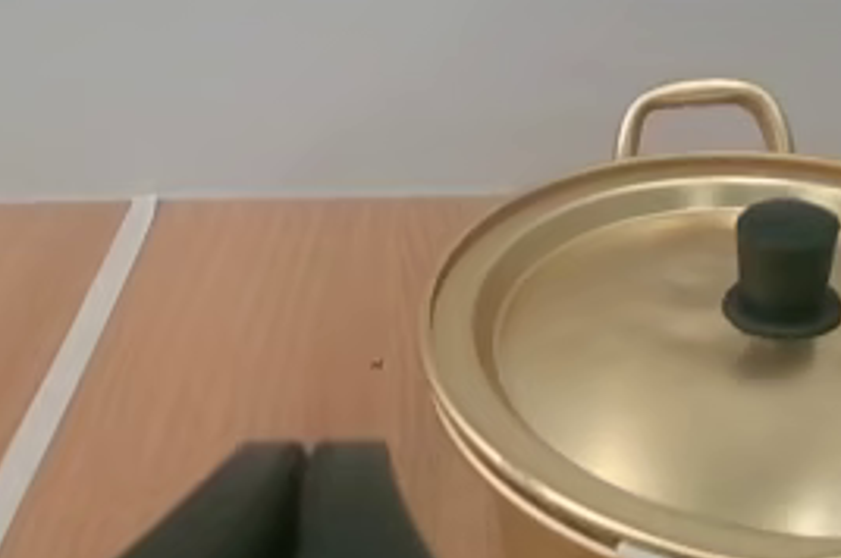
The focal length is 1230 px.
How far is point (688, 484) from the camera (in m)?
0.246
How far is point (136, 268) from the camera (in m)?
0.463
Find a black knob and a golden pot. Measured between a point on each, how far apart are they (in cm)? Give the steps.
Black knob: at (782, 271), depth ≈ 27.5 cm
Golden pot: at (804, 474), depth ≈ 24.7 cm
Offset across the image ≈ 4.0 cm
Depth offset = 27.5 - 24.7 = 2.8 cm
Straight-line distance = √(offset across the image² + depth offset²) = √(4.0² + 2.8²) = 4.9 cm
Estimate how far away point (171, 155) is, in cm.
50.2
